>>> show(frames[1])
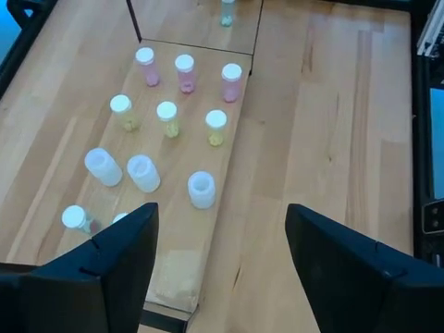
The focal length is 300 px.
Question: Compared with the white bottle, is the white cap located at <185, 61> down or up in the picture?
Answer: up

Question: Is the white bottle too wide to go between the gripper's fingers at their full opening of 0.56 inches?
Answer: yes

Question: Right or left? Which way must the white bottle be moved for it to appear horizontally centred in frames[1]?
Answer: right

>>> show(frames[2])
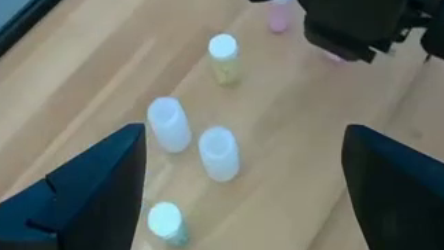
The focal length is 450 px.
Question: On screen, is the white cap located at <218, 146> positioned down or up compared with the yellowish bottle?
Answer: down

